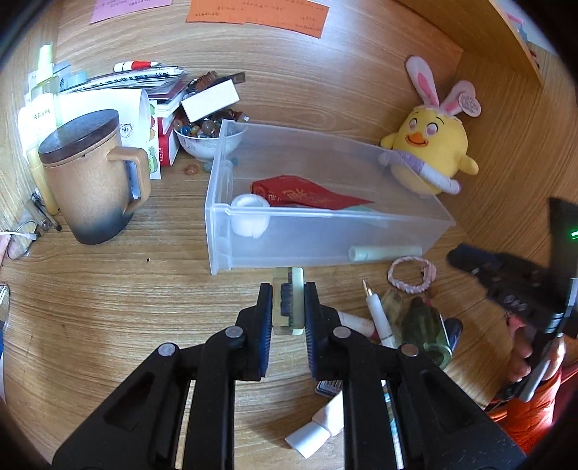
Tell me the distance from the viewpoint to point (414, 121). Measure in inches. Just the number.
12.6
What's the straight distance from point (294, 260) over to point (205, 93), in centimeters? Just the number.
23.4
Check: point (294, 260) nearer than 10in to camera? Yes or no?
yes
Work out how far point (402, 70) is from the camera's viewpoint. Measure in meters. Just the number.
0.299
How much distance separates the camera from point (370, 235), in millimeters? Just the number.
188
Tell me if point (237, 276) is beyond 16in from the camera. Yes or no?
no
